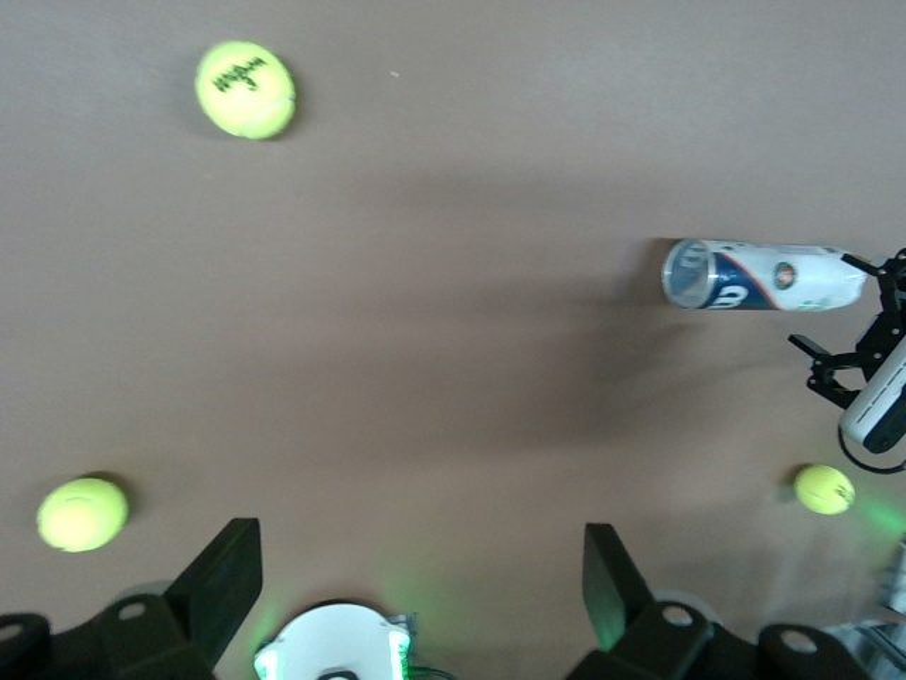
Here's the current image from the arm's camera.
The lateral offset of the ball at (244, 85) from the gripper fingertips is 14.5 cm left.
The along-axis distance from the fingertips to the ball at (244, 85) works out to 25.1 cm.
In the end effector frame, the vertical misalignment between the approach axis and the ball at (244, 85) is 23.0 cm up.
